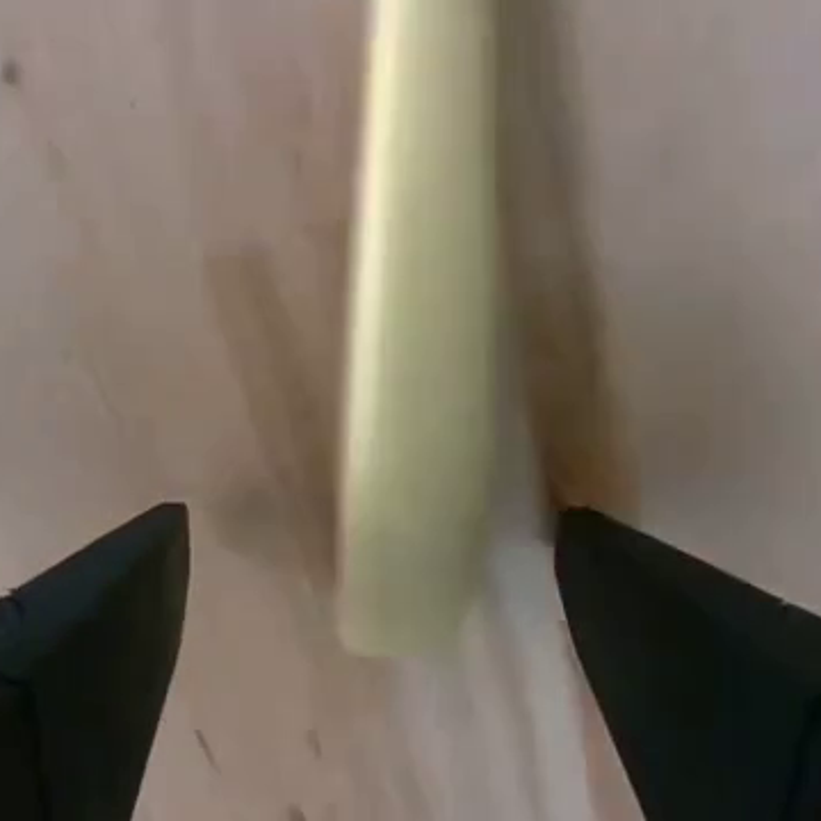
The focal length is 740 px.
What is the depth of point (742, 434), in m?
0.107
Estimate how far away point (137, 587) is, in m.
0.083
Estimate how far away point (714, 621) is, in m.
0.071
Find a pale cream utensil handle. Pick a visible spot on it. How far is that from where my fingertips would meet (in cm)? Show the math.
Where the fingertips would meet: pixel (386, 547), depth ≈ 11.0 cm
Pale cream utensil handle: pixel (427, 258), depth ≈ 9.5 cm
Forward = object depth - fingertip depth = 9.5 - 11.0 = -1.5 cm
Right of the fingertips ≈ 0.4 cm
Down from the fingertips ≈ -3.9 cm
Straight-line distance = √(forward² + right² + down²) = √((-1.5)² + 0.4² + (-3.9)²) = 4.2 cm
